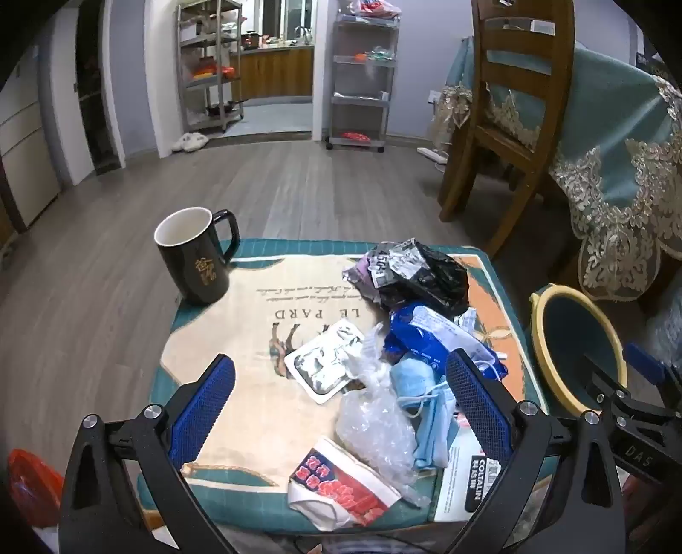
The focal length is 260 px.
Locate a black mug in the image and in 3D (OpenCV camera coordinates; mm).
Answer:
(198, 255), at (-169, -31, 277)

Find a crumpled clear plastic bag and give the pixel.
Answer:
(375, 430)

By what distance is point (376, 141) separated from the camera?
139.2 cm

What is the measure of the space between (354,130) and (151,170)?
1338mm

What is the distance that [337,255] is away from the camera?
418 mm

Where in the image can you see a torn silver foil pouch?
[323, 362]

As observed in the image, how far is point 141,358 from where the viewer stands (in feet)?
1.591

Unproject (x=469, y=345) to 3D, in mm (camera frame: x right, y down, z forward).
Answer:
(137, 68, 252)

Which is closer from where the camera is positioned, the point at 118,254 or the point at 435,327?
the point at 435,327

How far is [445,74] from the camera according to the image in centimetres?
116.0

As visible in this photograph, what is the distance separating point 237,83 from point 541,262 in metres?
3.507

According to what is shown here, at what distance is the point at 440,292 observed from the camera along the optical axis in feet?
0.996

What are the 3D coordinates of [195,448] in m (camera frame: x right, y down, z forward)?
(-0.048, 0.055, 0.064)

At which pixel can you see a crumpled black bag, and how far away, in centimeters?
[426, 277], 30.5 centimeters

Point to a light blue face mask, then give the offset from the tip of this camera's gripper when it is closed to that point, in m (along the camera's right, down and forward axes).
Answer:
(422,405), offset (0.073, 0.076, 0.079)

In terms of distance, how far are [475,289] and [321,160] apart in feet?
3.758

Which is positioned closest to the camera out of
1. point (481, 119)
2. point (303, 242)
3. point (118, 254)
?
point (303, 242)

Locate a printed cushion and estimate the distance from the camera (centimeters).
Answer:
(255,426), 23.6 centimeters

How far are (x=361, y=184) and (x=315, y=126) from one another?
0.695 meters

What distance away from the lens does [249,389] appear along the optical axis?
0.264m

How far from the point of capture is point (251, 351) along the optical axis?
11.70 inches

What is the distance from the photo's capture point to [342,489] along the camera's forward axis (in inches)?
7.06
